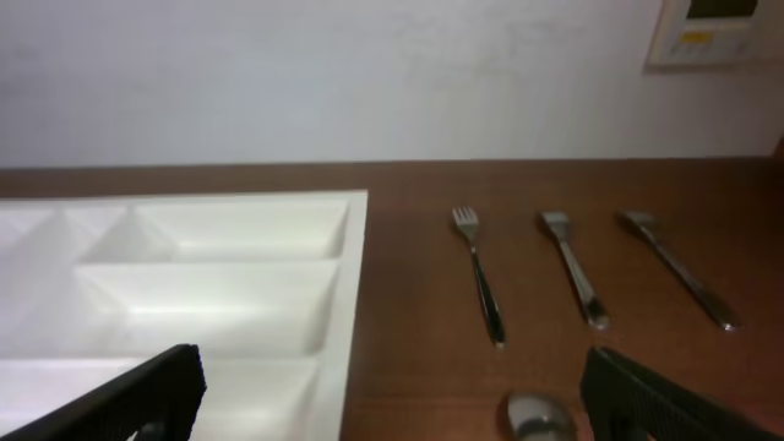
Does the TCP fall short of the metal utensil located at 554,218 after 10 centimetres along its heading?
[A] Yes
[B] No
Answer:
[A] Yes
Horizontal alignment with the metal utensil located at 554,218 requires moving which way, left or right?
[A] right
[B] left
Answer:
[A] right
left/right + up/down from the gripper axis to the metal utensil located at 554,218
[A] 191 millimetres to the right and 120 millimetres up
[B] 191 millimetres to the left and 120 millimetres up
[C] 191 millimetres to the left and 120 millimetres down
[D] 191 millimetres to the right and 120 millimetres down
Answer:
[D] 191 millimetres to the right and 120 millimetres down
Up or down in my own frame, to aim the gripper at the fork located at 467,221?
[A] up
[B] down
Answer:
[B] down
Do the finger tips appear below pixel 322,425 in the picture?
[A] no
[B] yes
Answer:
[A] no
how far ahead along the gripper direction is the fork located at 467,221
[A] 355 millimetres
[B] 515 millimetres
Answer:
[A] 355 millimetres
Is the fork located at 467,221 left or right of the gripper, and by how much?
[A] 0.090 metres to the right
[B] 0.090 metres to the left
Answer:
[A] 0.090 metres to the right
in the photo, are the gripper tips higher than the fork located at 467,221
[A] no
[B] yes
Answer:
[A] no
